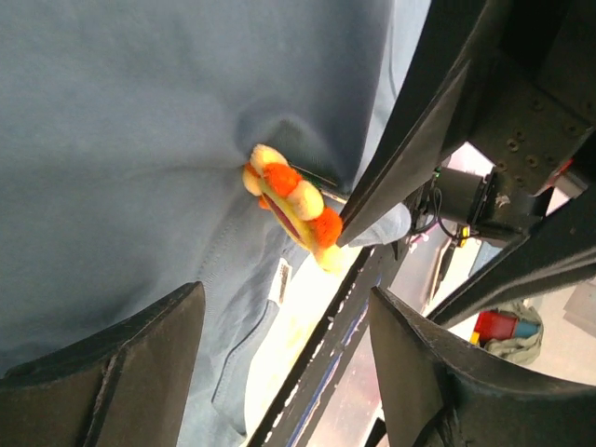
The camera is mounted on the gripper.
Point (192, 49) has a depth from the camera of 13.3 cm.
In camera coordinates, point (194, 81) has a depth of 13.8 cm.
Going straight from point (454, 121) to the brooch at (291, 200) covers 6.8 cm.
